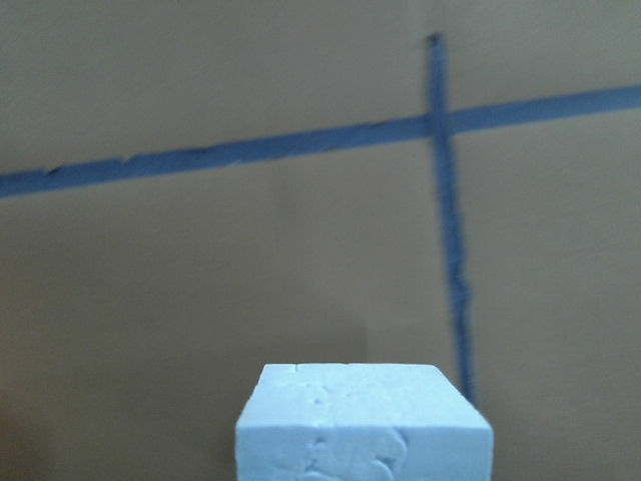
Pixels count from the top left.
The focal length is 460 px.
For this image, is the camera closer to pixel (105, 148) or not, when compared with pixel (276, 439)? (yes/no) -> no
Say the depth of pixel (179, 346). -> approximately 22.8 cm
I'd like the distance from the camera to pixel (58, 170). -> approximately 22.5 cm
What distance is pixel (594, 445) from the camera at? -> approximately 23.3 cm
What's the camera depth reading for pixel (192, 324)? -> approximately 22.8 cm
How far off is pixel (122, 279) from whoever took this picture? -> approximately 22.7 cm
